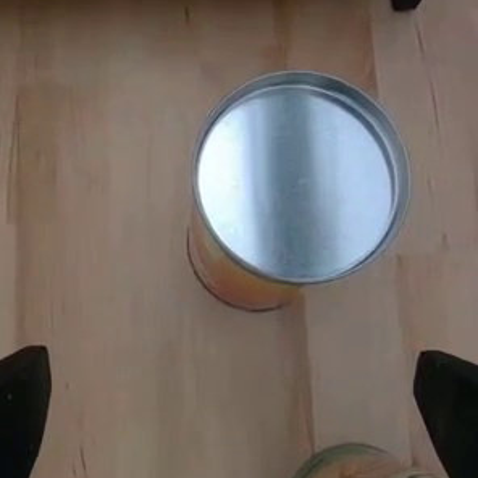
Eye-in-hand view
Operator: I'm curious how wide the silver-topped can located at [299, 178] is. Give it in millimetres. Just the number.
Robot: 68
Operator: What is the distance between the camera and the silver-topped can located at [299, 178]? Give it in millimetres. Just the number.
Robot: 162
